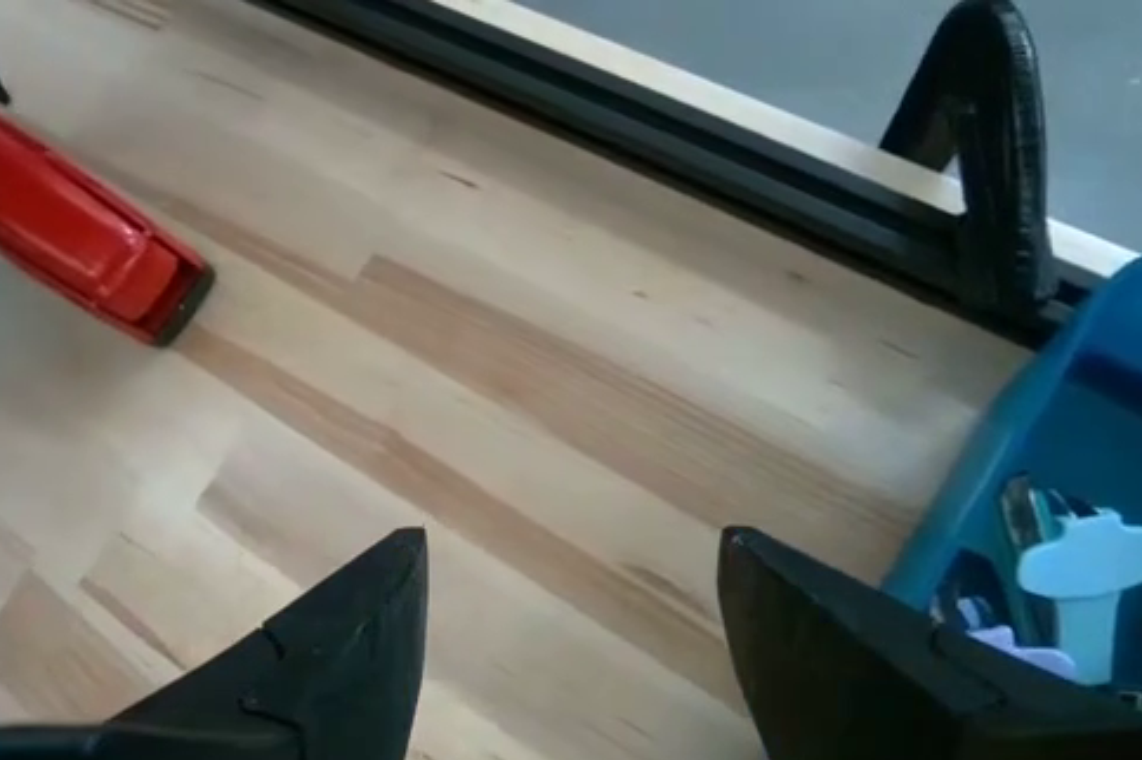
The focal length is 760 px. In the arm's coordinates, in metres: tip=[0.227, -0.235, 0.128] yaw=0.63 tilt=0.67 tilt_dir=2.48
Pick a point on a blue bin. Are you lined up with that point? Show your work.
Blue bin: pixel (1065, 449)
Going straight down, the gripper lands at: (640, 606)
Gap right in the image ≈ 0.126 m
Gap up in the image ≈ 0.044 m
Image right, in the arm's axes = (cos(yaw), sin(yaw)) = (cos(0.63), sin(0.63)) = (0.808, 0.589)
Image up, in the arm's axes = (-sin(yaw), cos(yaw)) = (-0.589, 0.808)
Move = gap right × image right + gap up × image up = 0.126 × (0.808, 0.589) + 0.044 × (-0.589, 0.808) = (0.076, 0.110) m
Goal = tip + move = (0.227, -0.235) + (0.076, 0.110) = (0.303, -0.125) m
Distance to move = √(0.076² + 0.110²) = 0.134 m
Lined up (within 0.02 m)? 0.134 ≥ 0.02, so no
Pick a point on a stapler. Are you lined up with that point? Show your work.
Stapler: pixel (5, 192)
Going straight down, the gripper lands at: (640, 606)
Gap right in the image ≈ -0.207 m
Gap up in the image ≈ 0.136 m
Image right, in the arm's axes = (cos(yaw), sin(yaw)) = (cos(0.63), sin(0.63)) = (0.808, 0.589)
Image up, in the arm's axes = (-sin(yaw), cos(yaw)) = (-0.589, 0.808)
Move = gap right × image right + gap up × image up = -0.207 × (0.808, 0.589) + 0.136 × (-0.589, 0.808) = (-0.247, -0.012) m
Goal = tip + move = (0.227, -0.235) + (-0.247, -0.012) = (-0.020, -0.247) m
Distance to move = √((-0.247)² + (-0.012)²) = 0.247 m
Lined up (within 0.02 m)? 0.247 ≥ 0.02, so no
